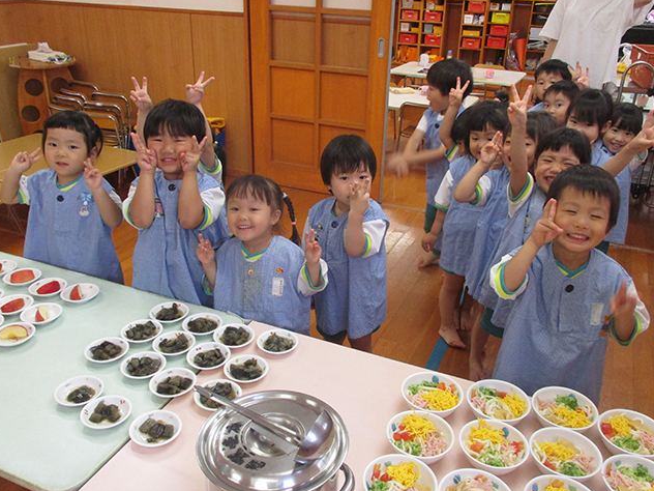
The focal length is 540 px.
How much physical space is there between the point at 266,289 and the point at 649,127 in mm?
1399

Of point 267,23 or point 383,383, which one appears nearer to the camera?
point 383,383

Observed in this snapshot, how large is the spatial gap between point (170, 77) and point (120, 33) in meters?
0.64

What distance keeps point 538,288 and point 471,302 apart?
61.0 inches

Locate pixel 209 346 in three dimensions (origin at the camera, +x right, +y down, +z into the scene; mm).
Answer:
(-313, 269, 1422)

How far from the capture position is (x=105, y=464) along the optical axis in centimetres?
108

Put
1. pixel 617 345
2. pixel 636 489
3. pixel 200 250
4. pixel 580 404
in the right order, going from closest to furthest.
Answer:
pixel 636 489 → pixel 580 404 → pixel 200 250 → pixel 617 345

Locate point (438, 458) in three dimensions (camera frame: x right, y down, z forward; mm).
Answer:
(226, 432, 1087)

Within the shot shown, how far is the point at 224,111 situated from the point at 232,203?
11.0ft

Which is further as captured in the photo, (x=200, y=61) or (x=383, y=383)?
(x=200, y=61)

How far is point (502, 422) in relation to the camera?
46.3 inches

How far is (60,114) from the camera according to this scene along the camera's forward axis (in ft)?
6.47

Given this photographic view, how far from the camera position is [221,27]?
14.7 ft

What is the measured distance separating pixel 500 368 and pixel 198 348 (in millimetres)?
859

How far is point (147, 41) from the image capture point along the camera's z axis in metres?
4.84

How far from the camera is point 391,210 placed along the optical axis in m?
4.38

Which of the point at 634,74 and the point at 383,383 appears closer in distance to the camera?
the point at 383,383

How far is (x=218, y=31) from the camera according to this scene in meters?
4.51

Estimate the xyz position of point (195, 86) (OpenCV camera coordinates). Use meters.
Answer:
(-0.57, -0.68, 2.31)

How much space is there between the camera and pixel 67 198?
2.00 metres

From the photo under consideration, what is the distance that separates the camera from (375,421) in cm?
120

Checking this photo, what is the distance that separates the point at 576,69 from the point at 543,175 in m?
1.69

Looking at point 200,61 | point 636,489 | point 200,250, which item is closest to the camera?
point 636,489
